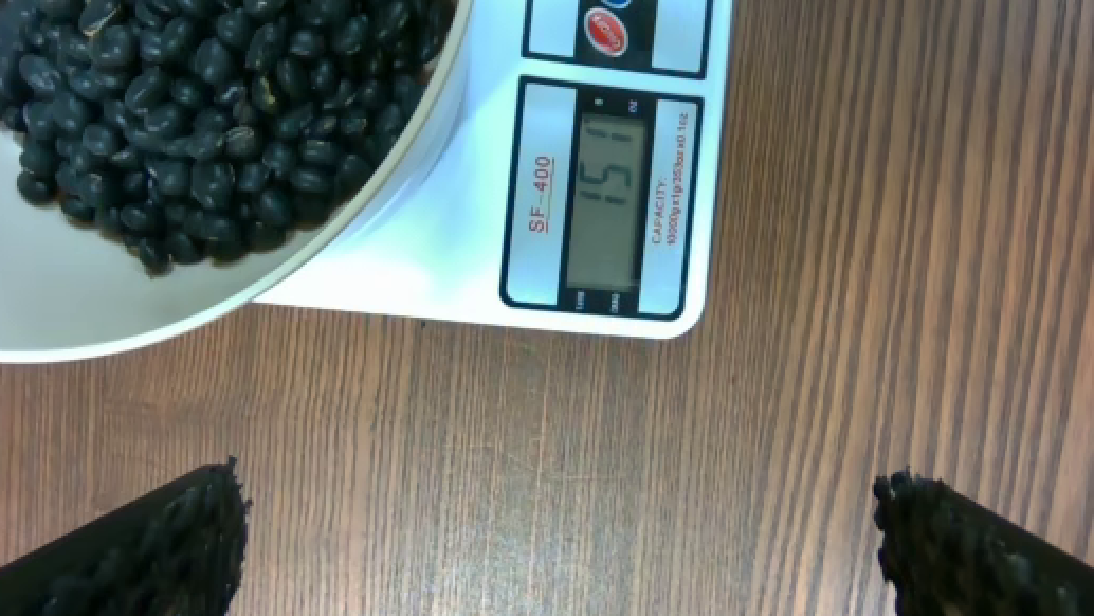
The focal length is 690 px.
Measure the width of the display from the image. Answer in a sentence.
I'd estimate 0.8 in.
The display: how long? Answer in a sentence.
My estimate is 2.0 in.
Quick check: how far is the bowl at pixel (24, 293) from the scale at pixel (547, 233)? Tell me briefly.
Around 4.9 in.
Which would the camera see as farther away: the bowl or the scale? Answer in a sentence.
The scale is more distant.
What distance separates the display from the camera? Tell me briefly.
8.0 in from the camera.
